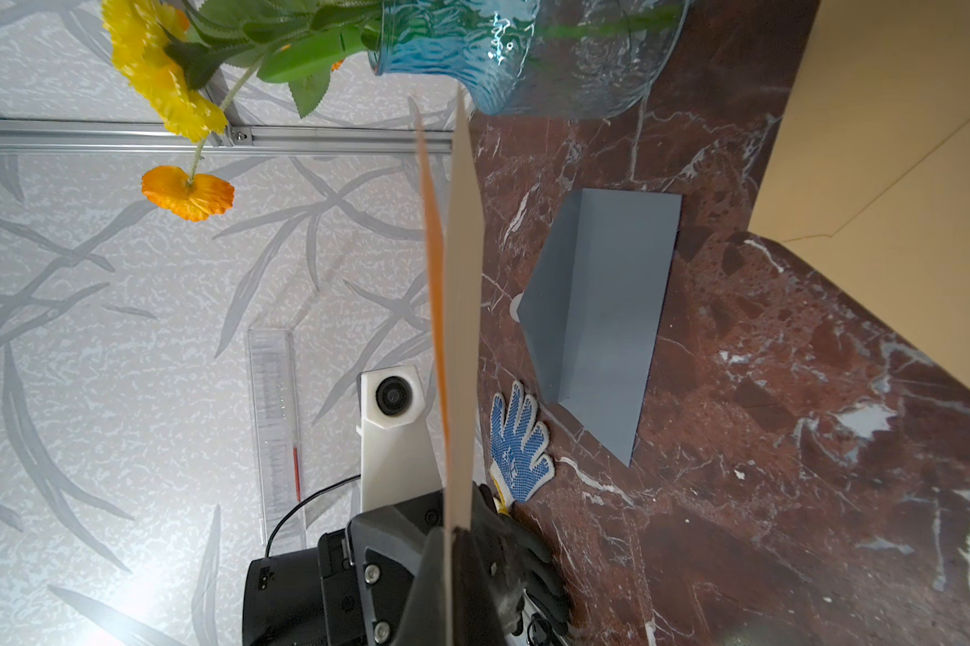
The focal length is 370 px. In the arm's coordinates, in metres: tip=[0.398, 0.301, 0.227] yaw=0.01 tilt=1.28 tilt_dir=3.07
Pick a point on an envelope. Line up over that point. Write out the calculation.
Envelope: pixel (872, 200)
Spot straight below the gripper: (961, 407)
Error right in the picture ≈ -0.050 m
Error up in the picture ≈ 0.073 m
Picture right, in the arm's axes = (cos(yaw), sin(yaw)) = (cos(0.01), sin(0.01)) = (1.000, 0.010)
Picture up, in the arm's axes = (-sin(yaw), cos(yaw)) = (-0.010, 1.000)
Move = error right × picture right + error up × picture up = -0.050 × (1.000, 0.010) + 0.073 × (-0.010, 1.000) = (-0.051, 0.072) m
Target = tip + move = (0.398, 0.301) + (-0.051, 0.072) = (0.347, 0.373) m
Distance to move = √((-0.051)² + 0.072²) = 0.088 m
Lined up before moving (within 0.02 m)? 0.088 ≥ 0.02, so no
